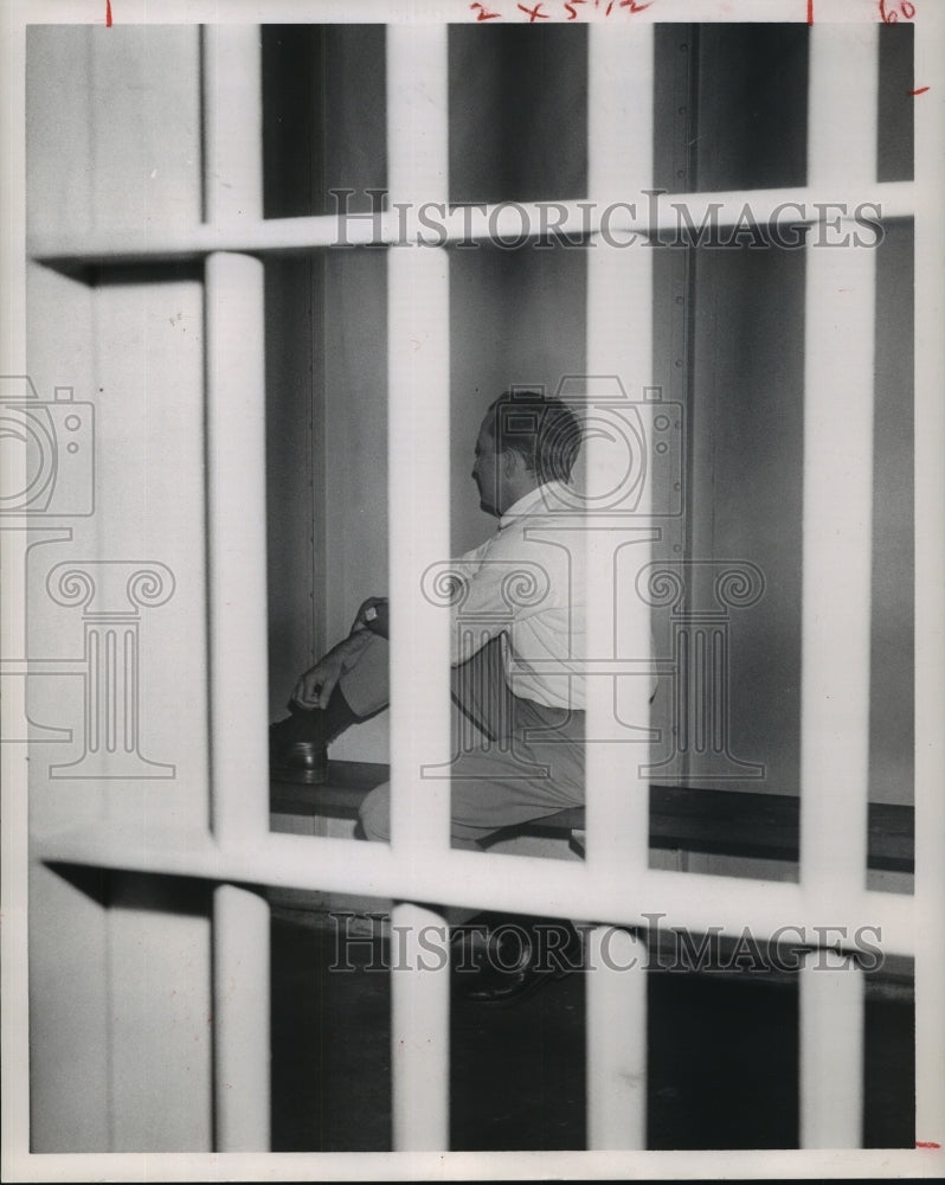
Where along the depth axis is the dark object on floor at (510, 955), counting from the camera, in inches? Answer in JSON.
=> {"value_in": 128.5}
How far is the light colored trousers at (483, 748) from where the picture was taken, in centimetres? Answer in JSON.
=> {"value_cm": 325.5}
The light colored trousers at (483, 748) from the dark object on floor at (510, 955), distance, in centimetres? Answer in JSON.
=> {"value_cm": 38.2}
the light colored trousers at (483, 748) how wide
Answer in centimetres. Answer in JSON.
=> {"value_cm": 37.9}
